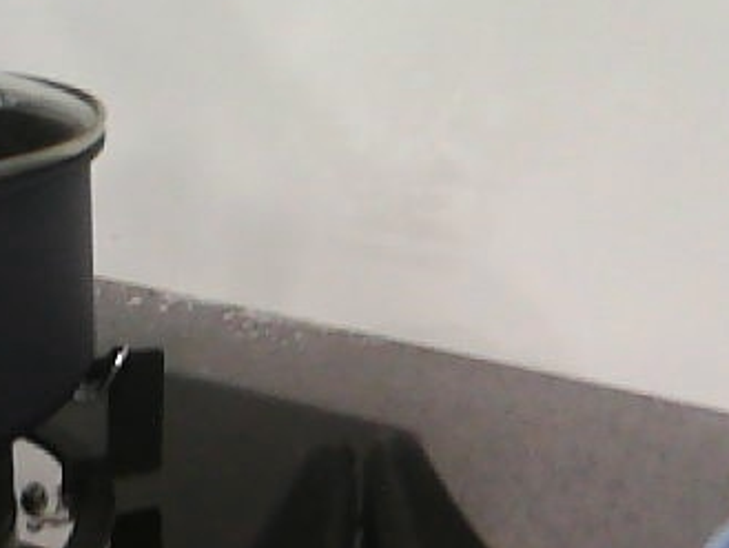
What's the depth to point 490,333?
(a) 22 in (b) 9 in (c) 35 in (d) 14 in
(a)
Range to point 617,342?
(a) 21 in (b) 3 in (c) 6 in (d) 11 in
(a)
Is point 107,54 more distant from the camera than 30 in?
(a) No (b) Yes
(a)
